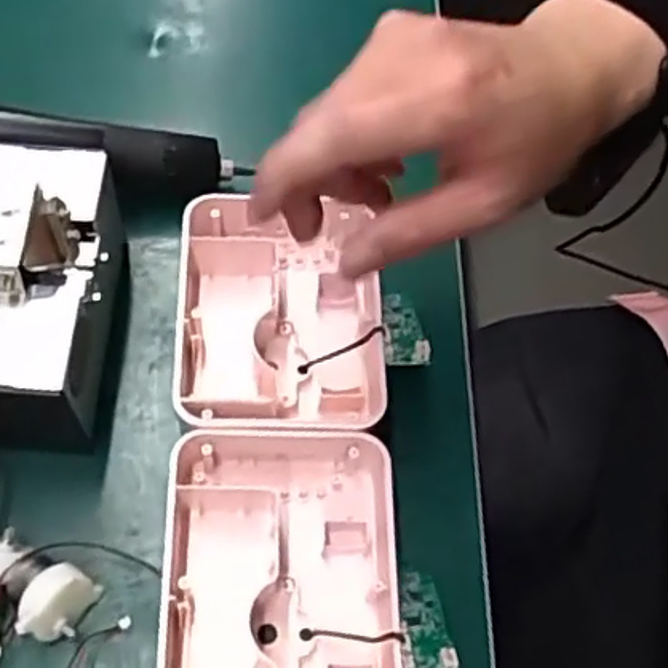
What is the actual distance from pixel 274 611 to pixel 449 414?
0.447 ft

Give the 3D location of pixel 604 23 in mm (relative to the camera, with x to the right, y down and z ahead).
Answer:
(105, -121, 350)

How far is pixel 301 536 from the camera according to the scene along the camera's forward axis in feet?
1.39

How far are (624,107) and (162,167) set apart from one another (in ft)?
0.78

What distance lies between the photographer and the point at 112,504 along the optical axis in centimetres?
42.7

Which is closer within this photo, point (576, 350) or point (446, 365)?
point (446, 365)

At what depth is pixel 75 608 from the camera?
1.281 ft

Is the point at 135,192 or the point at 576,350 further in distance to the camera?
the point at 576,350

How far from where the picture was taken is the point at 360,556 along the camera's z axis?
1.368 ft

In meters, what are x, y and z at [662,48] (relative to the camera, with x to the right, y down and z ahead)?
(0.128, -0.111, 0.352)

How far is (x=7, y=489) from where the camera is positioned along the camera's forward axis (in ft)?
1.39

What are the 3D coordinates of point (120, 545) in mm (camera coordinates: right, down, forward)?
(-100, 99, 416)

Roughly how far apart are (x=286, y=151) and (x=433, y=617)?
8.41 inches

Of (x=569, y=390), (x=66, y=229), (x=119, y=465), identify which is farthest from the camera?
(x=569, y=390)

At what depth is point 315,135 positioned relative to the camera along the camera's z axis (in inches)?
11.75

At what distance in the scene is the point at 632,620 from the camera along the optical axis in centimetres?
45.1

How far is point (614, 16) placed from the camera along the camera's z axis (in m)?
0.35

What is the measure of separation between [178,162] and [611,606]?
1.041 feet

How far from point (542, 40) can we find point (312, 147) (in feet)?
0.34

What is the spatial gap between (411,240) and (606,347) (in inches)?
11.35

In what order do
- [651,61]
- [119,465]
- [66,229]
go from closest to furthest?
[651,61] < [66,229] < [119,465]

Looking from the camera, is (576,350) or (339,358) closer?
(339,358)

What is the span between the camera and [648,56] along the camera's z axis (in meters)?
0.35
